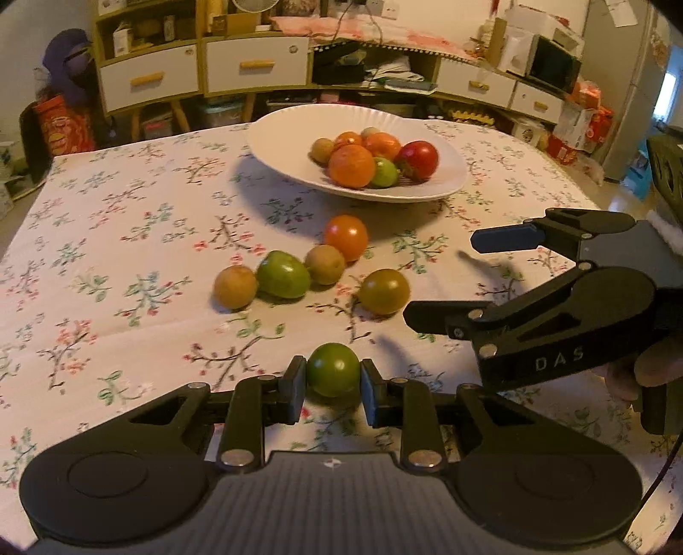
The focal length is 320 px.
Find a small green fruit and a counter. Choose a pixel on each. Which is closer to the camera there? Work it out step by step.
Small green fruit: pixel (333, 369), depth ≈ 14.1 cm
Counter: pixel (128, 239), depth ≈ 22.0 cm
Comparison: 14.1 < 22.0
Answer: small green fruit
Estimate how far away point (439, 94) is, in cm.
110.9
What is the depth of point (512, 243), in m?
0.202
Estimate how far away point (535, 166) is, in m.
0.396
